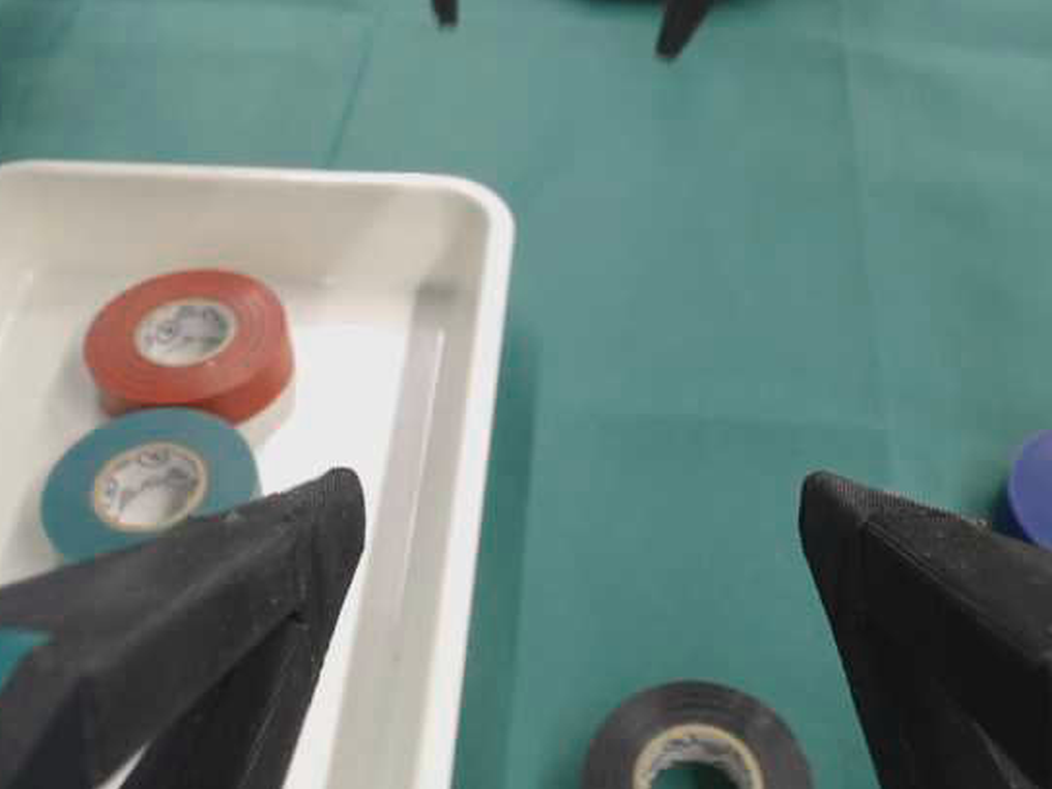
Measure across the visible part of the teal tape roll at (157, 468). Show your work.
Actual span: about 7.0 cm
Edge pixels: (42, 513), (241, 437)
Span in the image = sqrt((241 - 42)^2 + (513 - 437)^2) = 213 px
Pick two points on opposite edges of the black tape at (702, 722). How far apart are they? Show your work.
Actual span: about 6.6 cm
Edge pixels: (584, 775), (808, 772)
Span in the image = sqrt((808 - 584)^2 + (775 - 772)^2) = 224 px
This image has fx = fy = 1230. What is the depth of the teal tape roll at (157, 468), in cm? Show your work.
Distance = focal length * actual span / span in the image = 1230 * 7.0 / 213 = 40.4 cm
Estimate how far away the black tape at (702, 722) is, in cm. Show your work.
Distance = focal length * actual span / span in the image = 1230 * 6.6 / 224 = 36.2 cm
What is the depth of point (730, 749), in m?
0.37
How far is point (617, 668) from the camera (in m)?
0.41
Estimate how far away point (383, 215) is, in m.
0.50
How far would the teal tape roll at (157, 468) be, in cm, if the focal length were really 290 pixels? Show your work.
Distance = focal length * actual span / span in the image = 290 * 7.0 / 213 = 9.5 cm
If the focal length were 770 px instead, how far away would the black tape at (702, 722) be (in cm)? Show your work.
Distance = focal length * actual span / span in the image = 770 * 6.6 / 224 = 22.7 cm
